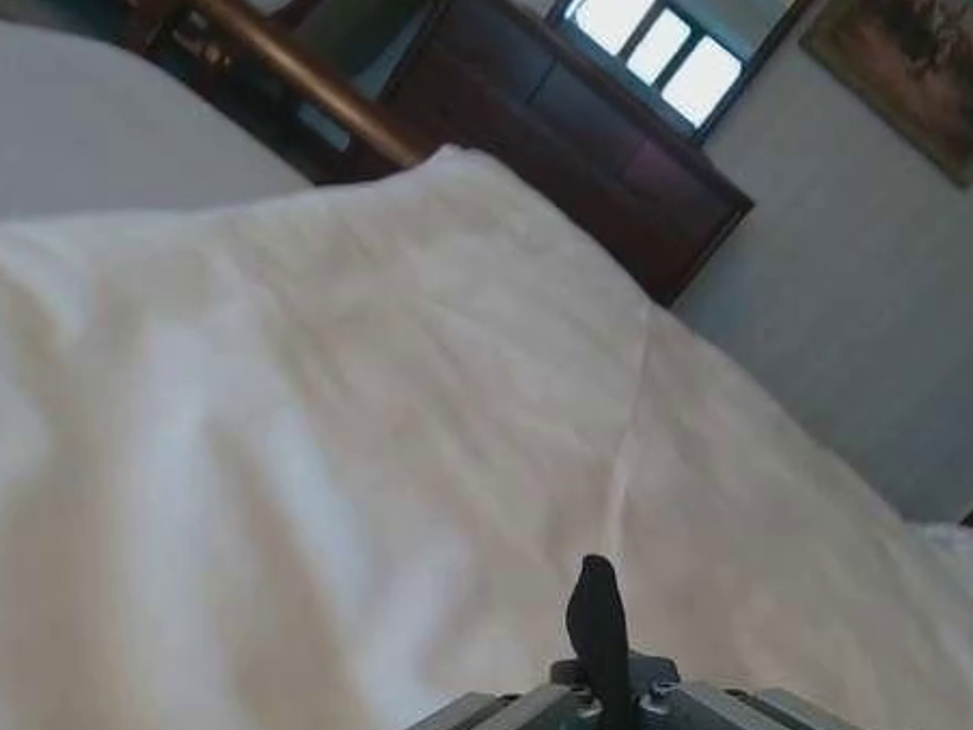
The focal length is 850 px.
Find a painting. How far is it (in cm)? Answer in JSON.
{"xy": [952, 39], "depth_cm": 288.5}
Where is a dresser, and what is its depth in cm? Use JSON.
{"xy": [486, 78], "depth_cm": 261.6}
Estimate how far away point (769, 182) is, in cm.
309.9
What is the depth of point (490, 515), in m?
0.363
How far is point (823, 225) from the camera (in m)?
3.136
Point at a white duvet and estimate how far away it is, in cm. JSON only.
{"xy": [238, 487], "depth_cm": 28.0}
